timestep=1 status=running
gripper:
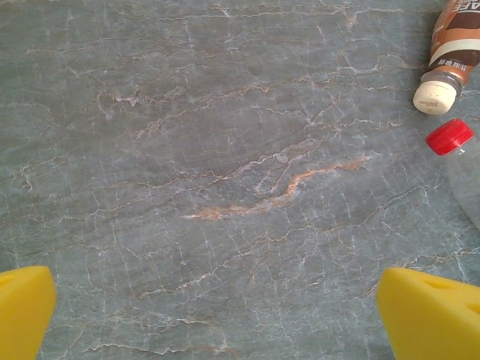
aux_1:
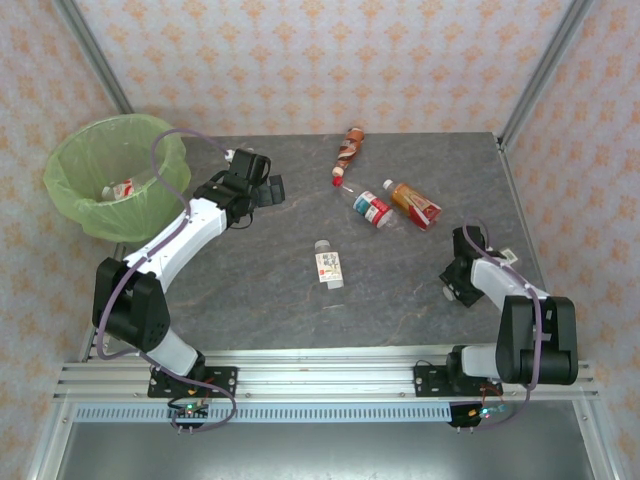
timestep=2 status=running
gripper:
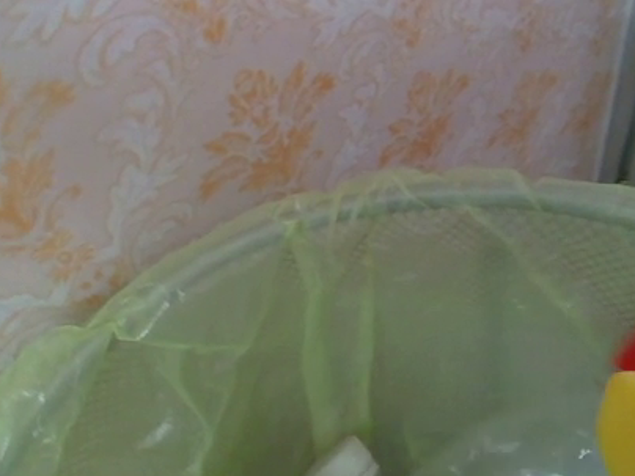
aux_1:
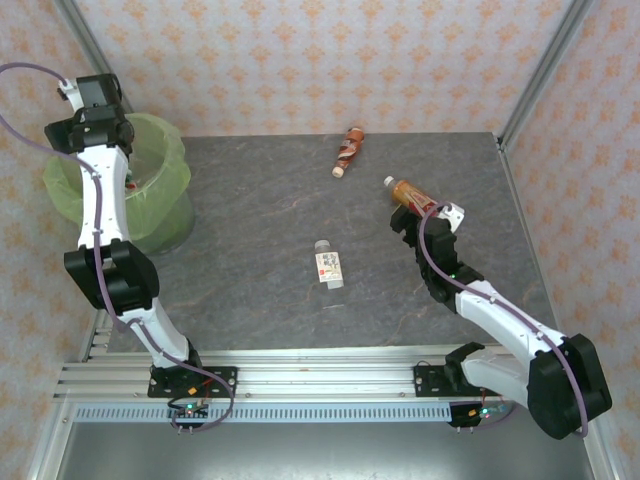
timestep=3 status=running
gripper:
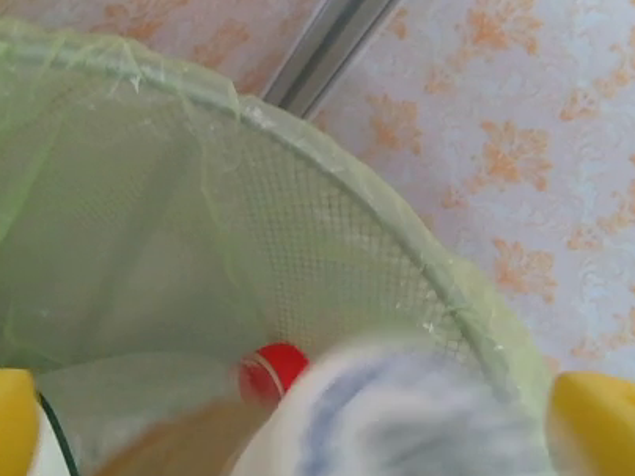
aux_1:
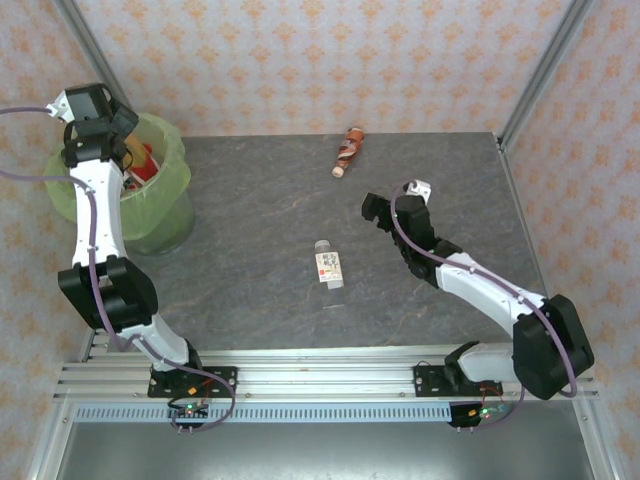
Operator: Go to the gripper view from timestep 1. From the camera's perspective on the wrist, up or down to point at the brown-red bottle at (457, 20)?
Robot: up
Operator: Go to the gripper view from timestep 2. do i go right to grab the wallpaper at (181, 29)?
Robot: nope
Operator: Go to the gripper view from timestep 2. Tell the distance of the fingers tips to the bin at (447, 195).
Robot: 3.7 in
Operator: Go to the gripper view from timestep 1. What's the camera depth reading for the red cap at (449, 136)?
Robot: 10.7 in
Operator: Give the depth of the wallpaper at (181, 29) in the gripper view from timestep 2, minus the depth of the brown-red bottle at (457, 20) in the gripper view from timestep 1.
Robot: -5.9 in
